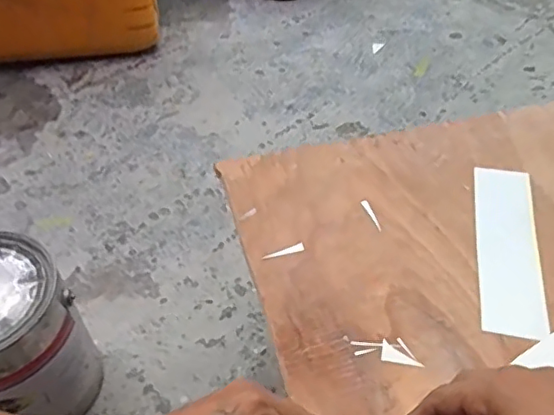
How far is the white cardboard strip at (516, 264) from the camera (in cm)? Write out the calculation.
Edges: (504, 170), (516, 338)
Real size: about 17.0 cm
Size in the image = sqrt((516 - 504)^2 + (338 - 170)^2) = 168 px
Focal length: about 570 px
Distance = focal length * real size / size in the image = 570 * 17.0 / 168 = 57.7 cm
